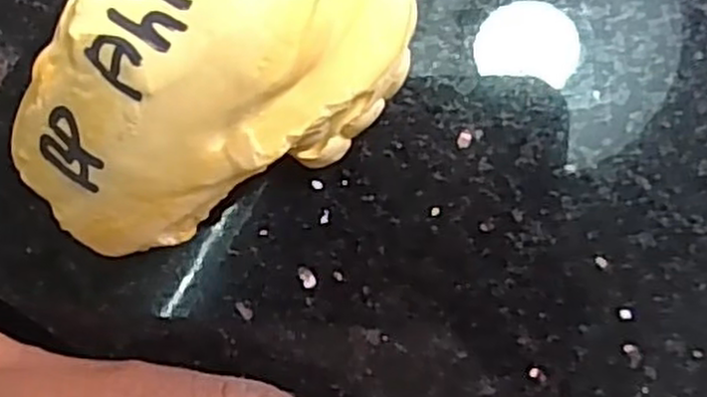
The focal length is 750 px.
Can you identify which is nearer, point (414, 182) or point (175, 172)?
point (175, 172)

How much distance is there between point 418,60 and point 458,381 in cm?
5.4

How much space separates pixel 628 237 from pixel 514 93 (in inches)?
1.17

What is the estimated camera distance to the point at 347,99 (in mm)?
105

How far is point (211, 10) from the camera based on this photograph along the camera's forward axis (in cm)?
9.5

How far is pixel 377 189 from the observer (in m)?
0.132

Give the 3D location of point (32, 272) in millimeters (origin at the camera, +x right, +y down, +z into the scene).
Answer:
(-58, 13, 130)

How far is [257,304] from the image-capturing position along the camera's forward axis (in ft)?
0.434

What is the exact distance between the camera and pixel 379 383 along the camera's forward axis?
13.4cm

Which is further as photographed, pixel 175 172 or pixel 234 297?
pixel 234 297

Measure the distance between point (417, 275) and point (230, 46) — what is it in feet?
0.184

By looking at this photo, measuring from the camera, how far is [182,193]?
10.6 cm

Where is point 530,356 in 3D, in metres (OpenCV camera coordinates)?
(0.028, 0.025, 0.135)

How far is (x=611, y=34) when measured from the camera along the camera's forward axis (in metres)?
0.132

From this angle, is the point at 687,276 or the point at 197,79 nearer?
the point at 197,79

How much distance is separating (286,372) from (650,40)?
0.083m

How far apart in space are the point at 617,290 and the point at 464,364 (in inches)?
1.09

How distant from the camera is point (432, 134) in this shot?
132 mm

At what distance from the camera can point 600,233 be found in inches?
5.28

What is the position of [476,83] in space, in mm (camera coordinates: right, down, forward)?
(20, -20, 132)
